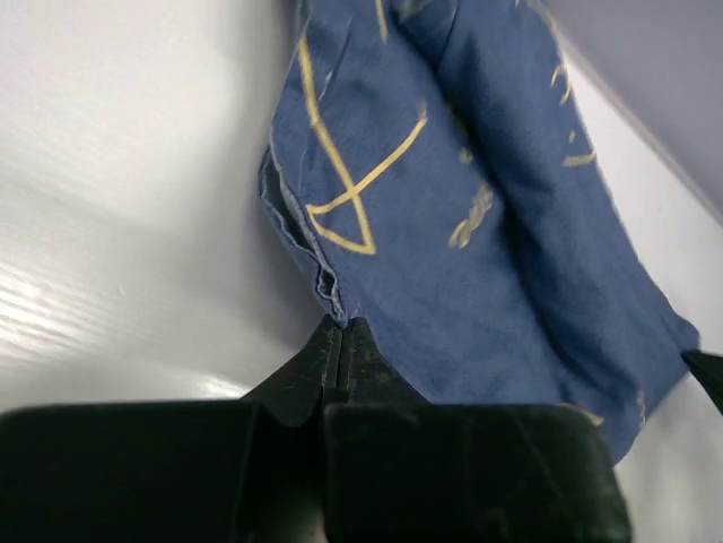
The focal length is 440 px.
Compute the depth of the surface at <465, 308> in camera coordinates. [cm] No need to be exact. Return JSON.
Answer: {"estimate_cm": 28}
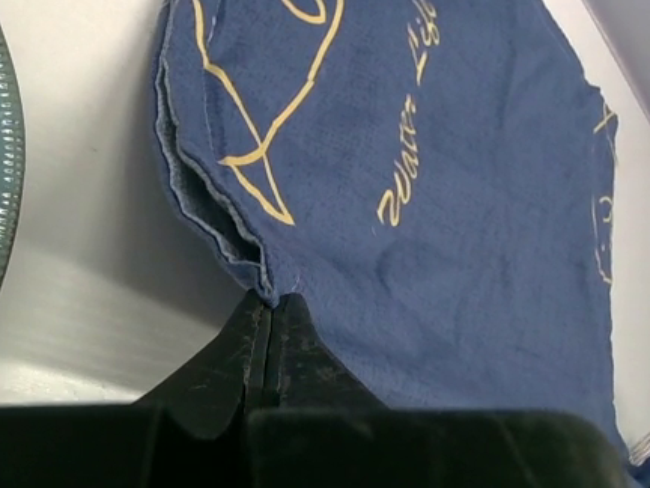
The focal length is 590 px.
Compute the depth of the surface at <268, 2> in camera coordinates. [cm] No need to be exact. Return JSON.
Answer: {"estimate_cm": 26}
